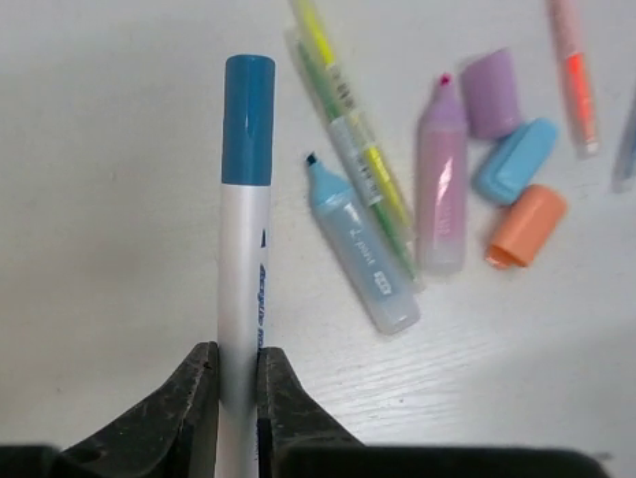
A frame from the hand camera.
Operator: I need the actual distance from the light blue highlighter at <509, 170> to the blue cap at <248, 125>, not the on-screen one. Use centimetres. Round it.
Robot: About 19 centimetres.
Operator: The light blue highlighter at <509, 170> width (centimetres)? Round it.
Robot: 2 centimetres, roughly.
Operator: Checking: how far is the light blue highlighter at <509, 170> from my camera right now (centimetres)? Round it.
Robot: Looks like 27 centimetres.
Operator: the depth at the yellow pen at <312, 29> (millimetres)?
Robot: 283 millimetres or so.
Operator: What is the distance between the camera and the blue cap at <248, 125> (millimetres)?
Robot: Roughly 138 millimetres.
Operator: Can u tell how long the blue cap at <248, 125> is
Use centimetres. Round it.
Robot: Maybe 3 centimetres.
